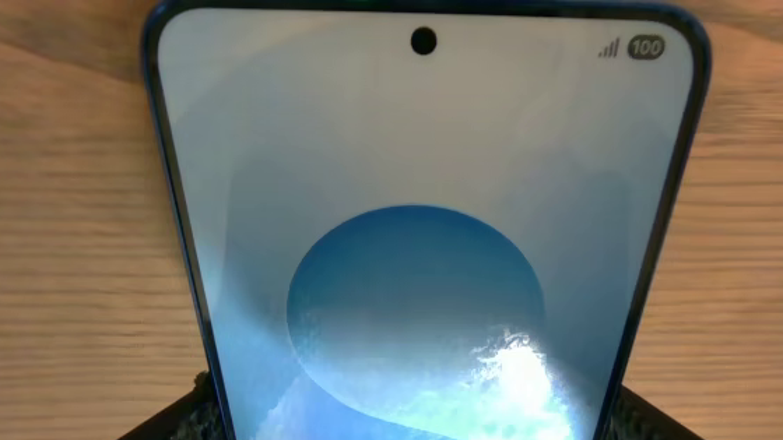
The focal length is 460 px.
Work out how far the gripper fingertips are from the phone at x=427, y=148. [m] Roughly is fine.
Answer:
0.06m
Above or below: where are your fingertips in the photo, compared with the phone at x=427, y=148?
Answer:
below
